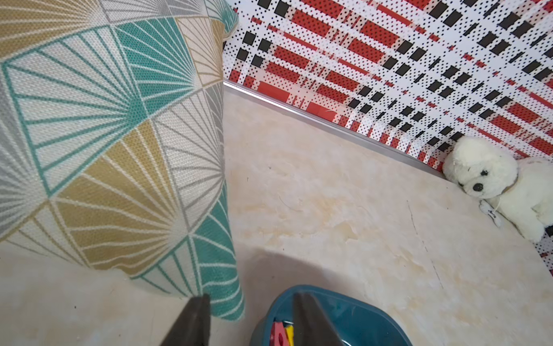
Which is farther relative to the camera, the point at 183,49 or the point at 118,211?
the point at 183,49

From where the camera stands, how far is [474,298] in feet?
1.616

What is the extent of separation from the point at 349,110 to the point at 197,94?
1.501ft

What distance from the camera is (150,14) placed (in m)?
0.217

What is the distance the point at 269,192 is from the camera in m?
0.401

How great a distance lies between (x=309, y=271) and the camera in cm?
36.4

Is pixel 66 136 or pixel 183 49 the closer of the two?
pixel 66 136

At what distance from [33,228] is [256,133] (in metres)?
0.341

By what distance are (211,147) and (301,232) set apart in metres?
0.215

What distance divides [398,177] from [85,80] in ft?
1.855

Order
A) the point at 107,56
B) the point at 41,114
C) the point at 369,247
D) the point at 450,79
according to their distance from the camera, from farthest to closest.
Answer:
1. the point at 450,79
2. the point at 369,247
3. the point at 107,56
4. the point at 41,114

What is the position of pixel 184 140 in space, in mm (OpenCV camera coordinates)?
(-68, -23, 191)

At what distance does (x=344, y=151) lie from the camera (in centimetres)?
54.4

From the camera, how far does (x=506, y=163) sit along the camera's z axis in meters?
0.635

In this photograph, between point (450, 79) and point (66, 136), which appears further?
point (450, 79)

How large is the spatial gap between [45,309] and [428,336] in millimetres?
445

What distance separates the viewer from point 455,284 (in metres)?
0.488

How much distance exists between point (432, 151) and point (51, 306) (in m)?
0.767

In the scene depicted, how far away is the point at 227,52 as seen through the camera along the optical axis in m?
0.498

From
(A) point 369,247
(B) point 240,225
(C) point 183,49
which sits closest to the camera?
(C) point 183,49

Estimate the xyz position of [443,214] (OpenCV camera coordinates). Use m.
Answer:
(0.327, 0.074, 0.587)

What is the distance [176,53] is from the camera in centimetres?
22.0

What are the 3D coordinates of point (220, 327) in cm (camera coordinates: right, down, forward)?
(-5.7, 14.2, 27.6)
